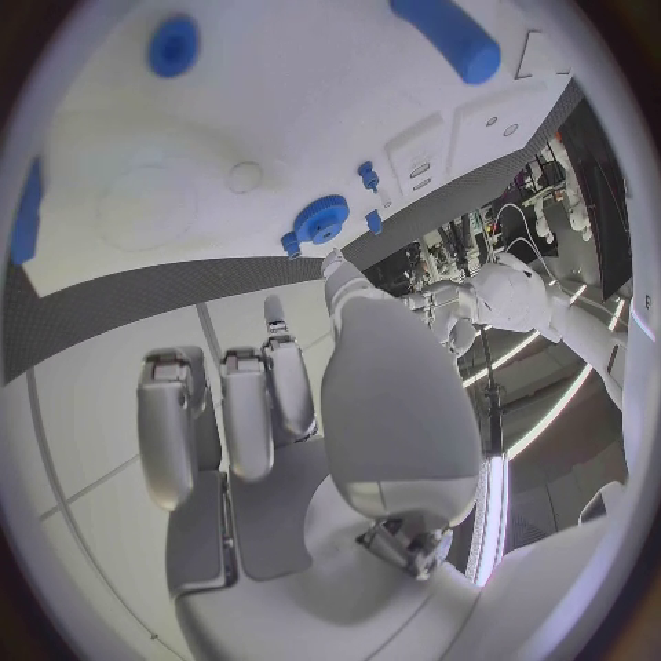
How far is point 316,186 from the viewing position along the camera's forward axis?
14.4 centimetres

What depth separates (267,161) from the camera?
0.096 metres

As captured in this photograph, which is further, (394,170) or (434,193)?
(434,193)

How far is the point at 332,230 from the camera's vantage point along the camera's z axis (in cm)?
19.4

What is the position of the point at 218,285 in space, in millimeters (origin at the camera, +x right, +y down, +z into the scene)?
(-168, -56, 265)

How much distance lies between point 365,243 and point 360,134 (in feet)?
1.000

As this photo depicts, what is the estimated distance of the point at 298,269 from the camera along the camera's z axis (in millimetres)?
383

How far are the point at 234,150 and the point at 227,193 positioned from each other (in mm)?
32

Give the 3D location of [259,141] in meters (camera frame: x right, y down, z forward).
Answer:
(-0.036, -0.084, 0.079)

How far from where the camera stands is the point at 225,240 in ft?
0.512

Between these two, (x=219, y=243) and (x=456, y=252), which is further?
(x=456, y=252)

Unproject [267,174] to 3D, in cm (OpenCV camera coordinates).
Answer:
(-3.8, -8.5, 10.6)

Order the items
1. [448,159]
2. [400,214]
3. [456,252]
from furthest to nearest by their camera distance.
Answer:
[456,252] → [400,214] → [448,159]

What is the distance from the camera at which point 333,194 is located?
0.168 metres

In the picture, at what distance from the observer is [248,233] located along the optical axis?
0.545 ft

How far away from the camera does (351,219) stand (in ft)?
0.800

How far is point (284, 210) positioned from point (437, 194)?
11.22 inches

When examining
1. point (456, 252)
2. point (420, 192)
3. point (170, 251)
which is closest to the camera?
point (170, 251)

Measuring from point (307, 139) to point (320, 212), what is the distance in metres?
0.076

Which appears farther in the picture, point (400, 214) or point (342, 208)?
point (400, 214)

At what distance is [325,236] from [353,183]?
0.184 feet

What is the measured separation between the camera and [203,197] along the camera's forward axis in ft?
0.307
